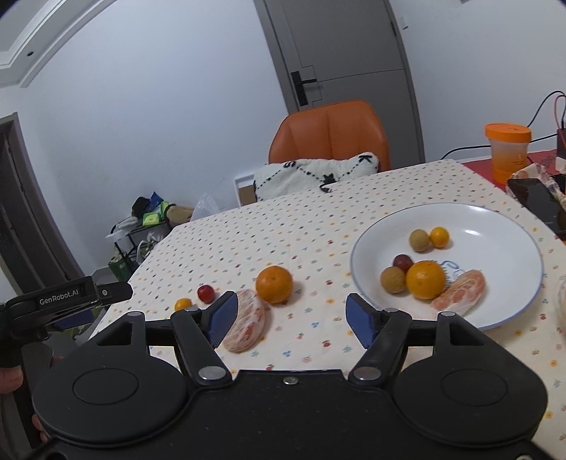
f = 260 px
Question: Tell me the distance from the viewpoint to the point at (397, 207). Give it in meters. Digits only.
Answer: 0.414

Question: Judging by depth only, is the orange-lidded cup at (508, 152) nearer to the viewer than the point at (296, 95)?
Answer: Yes.

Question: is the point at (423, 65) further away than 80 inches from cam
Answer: No.

